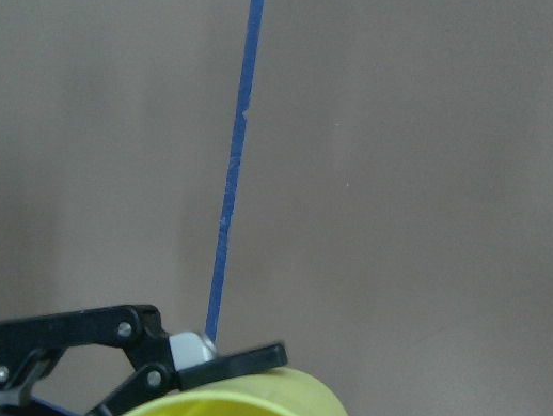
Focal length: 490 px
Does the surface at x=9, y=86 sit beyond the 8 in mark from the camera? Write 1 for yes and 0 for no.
1
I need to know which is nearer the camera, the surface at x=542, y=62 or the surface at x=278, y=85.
The surface at x=542, y=62 is nearer the lens.
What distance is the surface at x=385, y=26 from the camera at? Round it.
Roughly 13 in.
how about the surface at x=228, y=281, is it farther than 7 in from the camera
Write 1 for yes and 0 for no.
1
